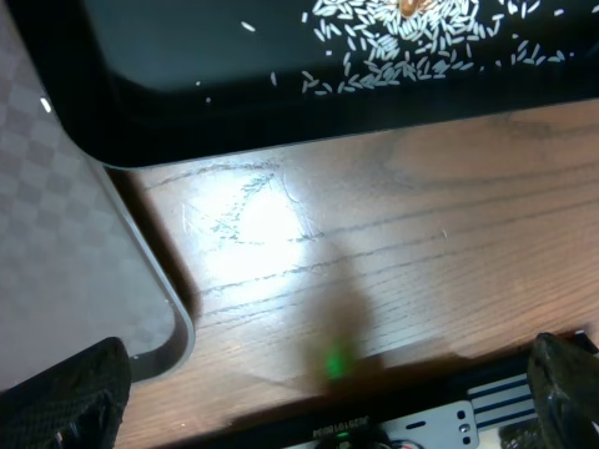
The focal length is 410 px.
Depth reading at pixel [245, 245] (centimeters)?
25.0 centimetres
How far from the camera would you say pixel [40, 220] is (centimeters)?
23.4 centimetres
What's the additional depth of pixel [521, 289] compared with pixel [408, 176] (centimeters)?
4.4 centimetres
Estimate the real-world distance between pixel [499, 235] and pixel [215, 41]. I need it in centimeters.
20.3 centimetres
I need to know: is pixel [215, 41] over 9.8 centimetres from the camera?
Yep
